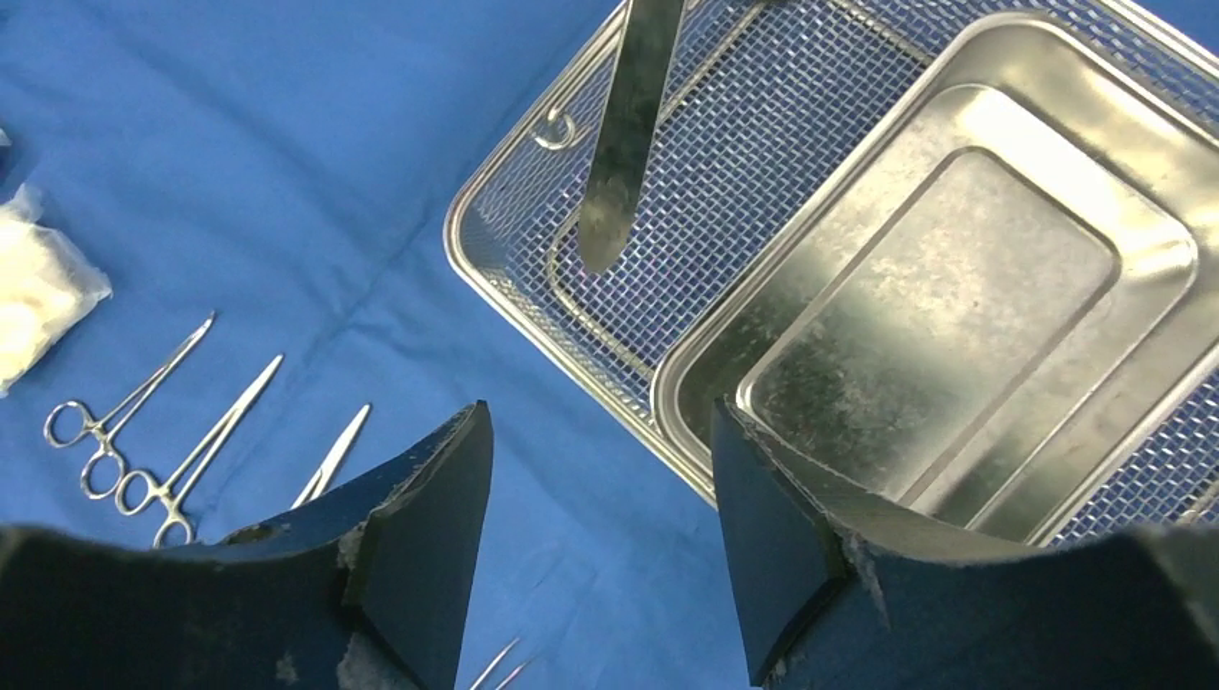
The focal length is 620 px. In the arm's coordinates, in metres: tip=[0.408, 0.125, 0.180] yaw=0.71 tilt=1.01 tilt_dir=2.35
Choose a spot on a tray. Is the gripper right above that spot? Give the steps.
Tray: at (748, 187)
Going straight down, the gripper lands at: (629, 419)
Offset right in the picture ≈ 0.057 m
Offset up in the picture ≈ 0.116 m
Picture right, in the arm's axes = (cos(yaw), sin(yaw)) = (cos(0.71), sin(0.71)) = (0.758, 0.652)
Picture up, in the arm's axes = (-sin(yaw), cos(yaw)) = (-0.652, 0.758)
Move = offset right * picture right + offset up * picture up = 0.057 * (0.758, 0.652) + 0.116 * (-0.652, 0.758) = (-0.032, 0.125) m
Target = tip + move = (0.408, 0.125) + (-0.032, 0.125) = (0.376, 0.250) m
Distance to move = sqrt((-0.032)^2 + 0.125^2) = 0.129 m
Lined up (within 0.02 m)? 0.129 >= 0.02, so no
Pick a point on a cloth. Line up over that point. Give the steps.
Cloth: at (288, 173)
Going straight down, the gripper lands at: (629, 419)
Offset right in the picture ≈ -0.197 m
Offset up in the picture ≈ 0.139 m
Picture right, in the arm's axes = (cos(yaw), sin(yaw)) = (cos(0.71), sin(0.71)) = (0.758, 0.652)
Picture up, in the arm's axes = (-sin(yaw), cos(yaw)) = (-0.652, 0.758)
Move = offset right * picture right + offset up * picture up = -0.197 * (0.758, 0.652) + 0.139 * (-0.652, 0.758) = (-0.240, -0.023) m
Target = tip + move = (0.408, 0.125) + (-0.240, -0.023) = (0.168, 0.102) m
Distance to move = sqrt((-0.240)^2 + (-0.023)^2) = 0.241 m
Lined up before the move (within 0.02 m)? 0.241 >= 0.02, so no
